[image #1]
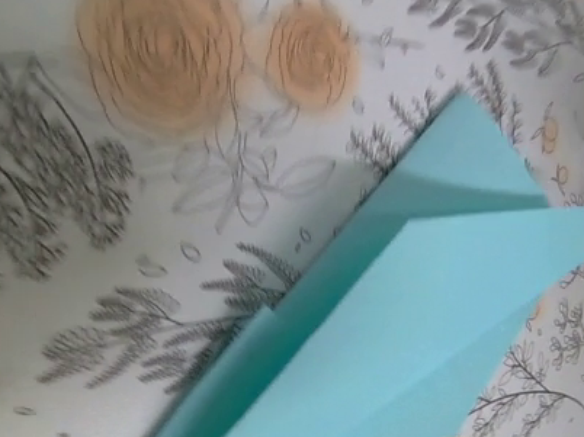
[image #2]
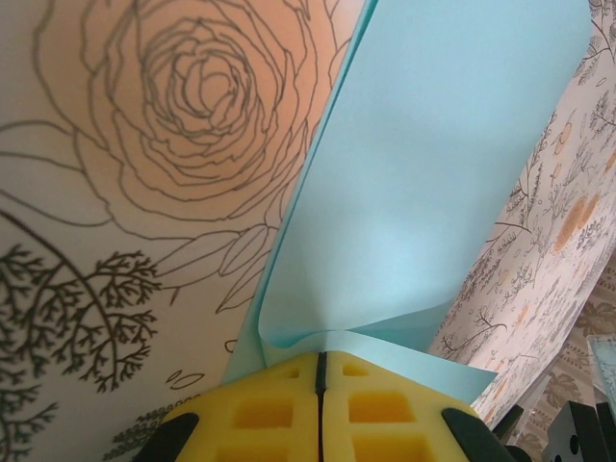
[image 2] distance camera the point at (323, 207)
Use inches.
About 3 in.
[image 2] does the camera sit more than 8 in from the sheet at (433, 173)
No.
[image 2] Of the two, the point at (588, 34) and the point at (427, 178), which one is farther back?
The point at (588, 34).
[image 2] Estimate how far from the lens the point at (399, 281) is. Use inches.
About 4 in.
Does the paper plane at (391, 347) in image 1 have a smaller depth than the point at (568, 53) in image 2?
No.
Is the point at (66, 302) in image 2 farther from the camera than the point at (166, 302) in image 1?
No.
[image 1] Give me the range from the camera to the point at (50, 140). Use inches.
About 4 in.
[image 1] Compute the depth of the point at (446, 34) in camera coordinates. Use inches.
About 7 in.
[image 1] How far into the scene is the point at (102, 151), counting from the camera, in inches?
About 5 in.
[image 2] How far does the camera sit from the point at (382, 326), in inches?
About 4 in.
